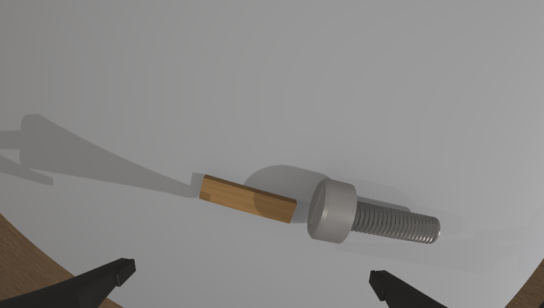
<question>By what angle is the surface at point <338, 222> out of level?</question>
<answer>7 deg</answer>
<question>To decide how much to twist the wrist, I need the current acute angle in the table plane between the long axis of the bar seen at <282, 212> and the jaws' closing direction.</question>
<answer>15 deg</answer>
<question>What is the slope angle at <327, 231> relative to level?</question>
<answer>17 deg</answer>
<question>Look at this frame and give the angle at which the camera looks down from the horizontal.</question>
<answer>75 deg</answer>
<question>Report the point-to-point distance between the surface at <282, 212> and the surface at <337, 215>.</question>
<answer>4 cm</answer>
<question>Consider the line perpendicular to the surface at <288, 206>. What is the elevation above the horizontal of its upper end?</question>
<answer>90 deg</answer>
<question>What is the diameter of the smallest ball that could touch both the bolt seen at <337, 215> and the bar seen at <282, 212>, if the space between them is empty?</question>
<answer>1 cm</answer>
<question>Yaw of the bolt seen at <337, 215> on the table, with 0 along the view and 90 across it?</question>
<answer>78 deg</answer>
